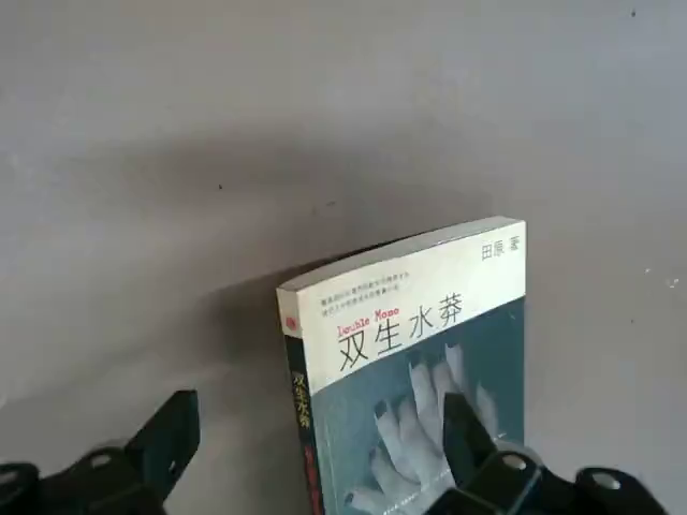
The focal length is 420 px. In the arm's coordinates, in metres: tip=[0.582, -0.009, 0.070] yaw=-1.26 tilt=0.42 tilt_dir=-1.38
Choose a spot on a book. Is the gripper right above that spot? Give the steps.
Book: pixel (411, 321)
Where the gripper would land: (299, 367)
Gap right in the image: about 0.066 m
Gap up in the image: about 0.009 m
Image right, in the arm's axes = (cos(yaw), sin(yaw)) = (cos(-1.26), sin(-1.26)) = (0.306, -0.952)
Image up, in the arm's axes = (-sin(yaw), cos(yaw)) = (0.952, 0.306)
Move = gap right * image right + gap up * image up = 0.066 * (0.306, -0.952) + 0.009 * (0.952, 0.306) = (0.029, -0.060) m
New position = tip + move = (0.582, -0.009) + (0.029, -0.060) = (0.611, -0.069) m
Distance to move = sqrt(0.029^2 + (-0.060)^2) = 0.067 m
Lined up (within 0.02 m)? 0.067 >= 0.02, so no
